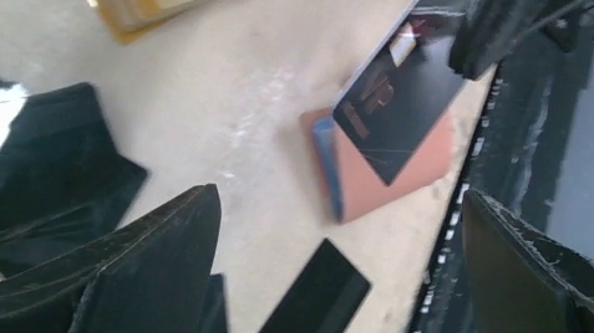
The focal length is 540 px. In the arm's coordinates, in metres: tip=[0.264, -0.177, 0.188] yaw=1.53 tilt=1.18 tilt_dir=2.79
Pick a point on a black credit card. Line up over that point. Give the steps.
Black credit card: at (404, 87)
Going straight down, the gripper lands at: (154, 219)
Error right in the picture ≈ 0.045 m
Error up in the picture ≈ 0.046 m
Picture right, in the arm's axes = (cos(yaw), sin(yaw)) = (cos(1.53), sin(1.53)) = (0.041, 0.999)
Picture up, in the arm's axes = (-sin(yaw), cos(yaw)) = (-0.999, 0.041)
Move = error right × picture right + error up × picture up = 0.045 × (0.041, 0.999) + 0.046 × (-0.999, 0.041) = (-0.044, 0.047) m
Goal = tip + move = (0.264, -0.177) + (-0.044, 0.047) = (0.220, -0.130) m
Distance to move = √((-0.044)² + 0.047²) = 0.064 m
Lined up to begin with (within 0.02 m)? 0.064 ≥ 0.02, so no
